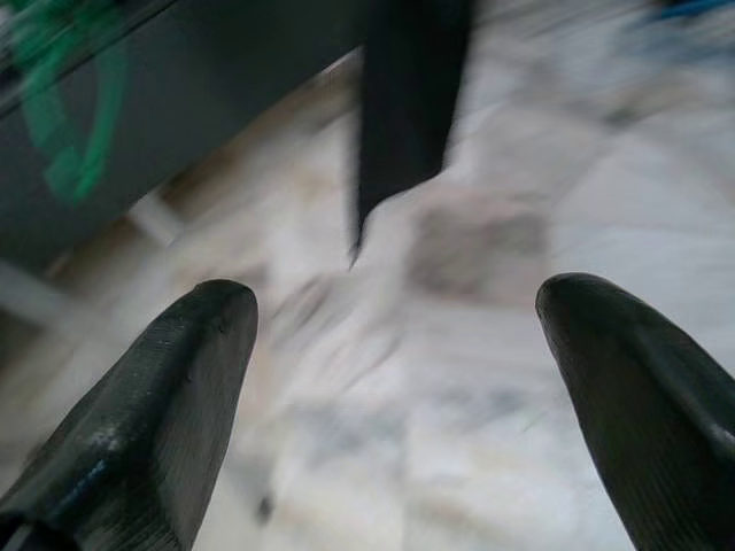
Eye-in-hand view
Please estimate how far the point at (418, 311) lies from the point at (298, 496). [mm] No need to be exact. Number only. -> 420
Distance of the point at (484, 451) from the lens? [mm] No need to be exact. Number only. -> 807
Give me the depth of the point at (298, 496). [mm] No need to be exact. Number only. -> 863
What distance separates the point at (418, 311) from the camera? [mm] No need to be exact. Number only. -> 967
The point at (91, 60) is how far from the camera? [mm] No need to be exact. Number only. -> 932
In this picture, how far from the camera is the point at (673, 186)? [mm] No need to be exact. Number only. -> 929
